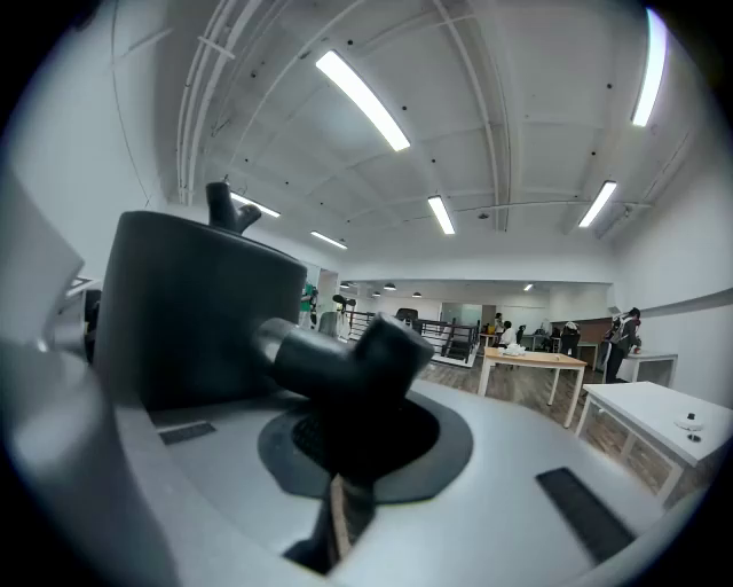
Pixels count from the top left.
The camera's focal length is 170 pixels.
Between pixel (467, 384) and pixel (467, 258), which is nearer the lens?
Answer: Pixel (467, 384).
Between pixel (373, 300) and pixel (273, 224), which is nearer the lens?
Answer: Pixel (273, 224).
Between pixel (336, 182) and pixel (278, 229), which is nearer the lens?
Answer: Pixel (336, 182).
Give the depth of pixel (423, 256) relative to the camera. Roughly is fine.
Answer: 5.3 meters.
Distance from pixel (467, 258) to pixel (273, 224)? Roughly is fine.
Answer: 6.2 meters.
